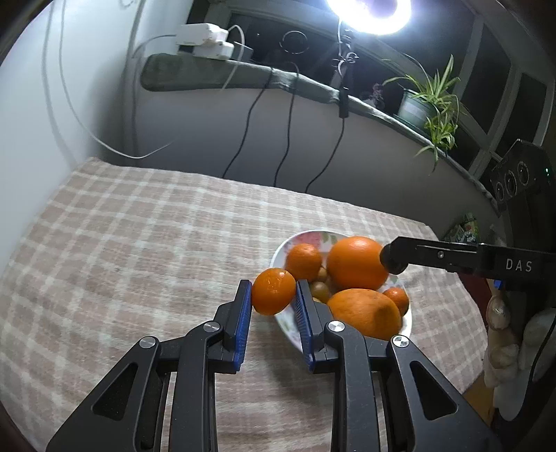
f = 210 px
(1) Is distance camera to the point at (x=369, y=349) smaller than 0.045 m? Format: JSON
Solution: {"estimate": false}
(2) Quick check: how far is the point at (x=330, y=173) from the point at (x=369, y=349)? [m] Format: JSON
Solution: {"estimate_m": 0.486}
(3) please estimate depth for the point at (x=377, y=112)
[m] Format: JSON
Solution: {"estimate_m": 0.400}
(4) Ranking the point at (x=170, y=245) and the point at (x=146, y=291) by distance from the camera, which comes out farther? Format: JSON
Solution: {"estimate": "point at (x=170, y=245)"}
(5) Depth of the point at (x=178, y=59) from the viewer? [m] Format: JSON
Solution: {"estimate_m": 0.300}
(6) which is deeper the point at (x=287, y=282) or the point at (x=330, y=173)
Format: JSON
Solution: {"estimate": "point at (x=330, y=173)"}
